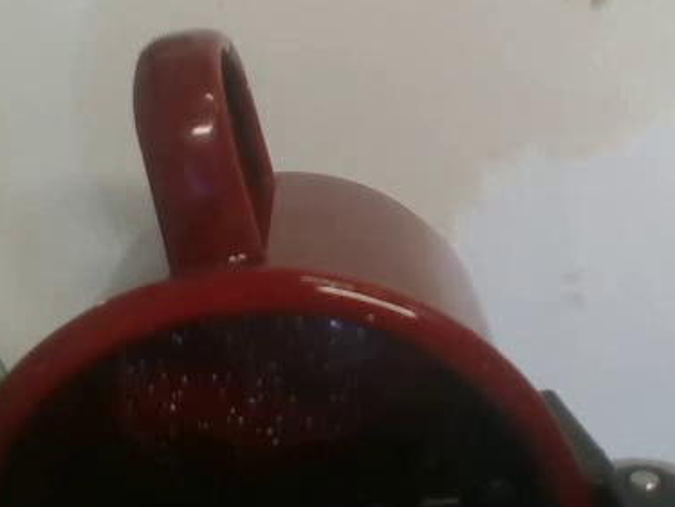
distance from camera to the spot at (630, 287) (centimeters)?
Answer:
29.5cm
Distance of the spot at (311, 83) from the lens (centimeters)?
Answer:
30.4cm
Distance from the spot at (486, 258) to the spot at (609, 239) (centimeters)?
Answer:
3.3cm
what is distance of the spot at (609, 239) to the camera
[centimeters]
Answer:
29.5cm
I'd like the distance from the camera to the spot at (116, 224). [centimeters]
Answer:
31.0cm
